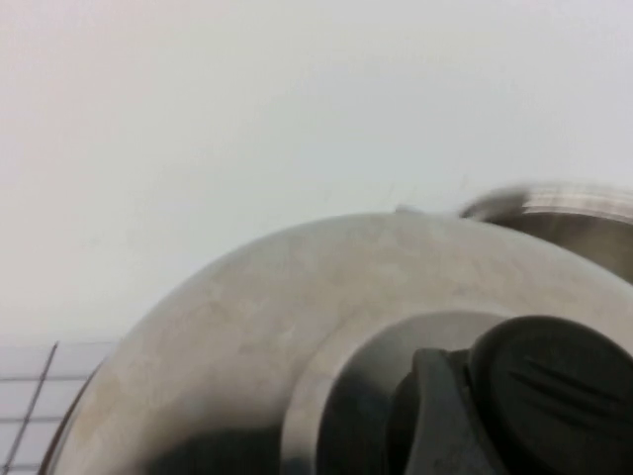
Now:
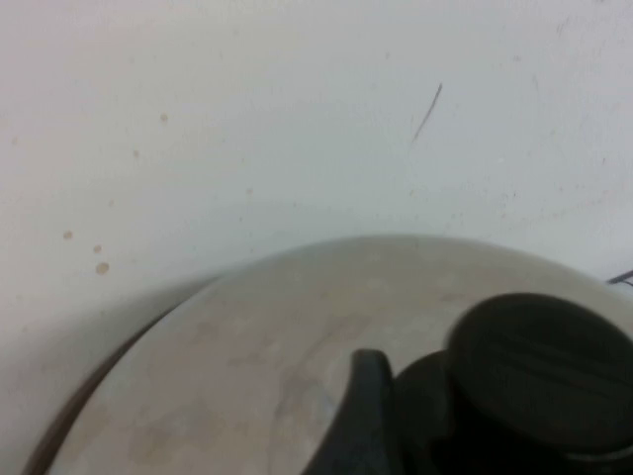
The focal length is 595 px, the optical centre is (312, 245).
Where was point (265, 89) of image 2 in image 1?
[543, 138]
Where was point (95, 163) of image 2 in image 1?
[466, 159]
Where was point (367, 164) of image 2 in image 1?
[587, 185]
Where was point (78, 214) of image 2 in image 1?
[453, 180]
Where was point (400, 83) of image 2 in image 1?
[610, 145]
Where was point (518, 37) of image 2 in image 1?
out of view
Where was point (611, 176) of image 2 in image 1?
out of view
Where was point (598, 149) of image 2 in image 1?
out of view
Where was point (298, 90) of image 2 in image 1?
[558, 141]
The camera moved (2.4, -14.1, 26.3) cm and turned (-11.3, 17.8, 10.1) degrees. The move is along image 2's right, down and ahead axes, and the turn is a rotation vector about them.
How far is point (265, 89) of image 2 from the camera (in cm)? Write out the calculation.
In image 1: (543, 138)
Lens distortion: small
Without the rotation = (543, 138) rotated by (11.3, -17.8, -10.1) degrees = (323, -2)
Shift in y = -2 - 89 = -91 px
Pixels from centre = -2 - 245 = -247 px
Depth = (focal length × move down - pixels from centre × move ahead) / shift = (595 × (-14.1) - (-247) × 26.3) / (-91) = (-8389.5 - (-6496.1)) / (-91) = -1893.4 / (-91) = 20.8 cm
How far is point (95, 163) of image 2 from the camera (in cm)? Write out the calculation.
In image 1: (466, 159)
Lens distortion: small
Without the rotation = (466, 159) rotated by (11.3, -17.8, -10.1) degrees = (253, 28)
Shift in x = 253 - 95 = 158 px
Pixels from centre = 253 - 312 = -59 px
Depth = (focal length × move right - pixels from centre × move ahead) / shift = (595 × 2.4 - (-59) × 26.3) / 158 = (1428 - (-1551.7)) / 158 = 2979.7 / 158 = 18.9 cm
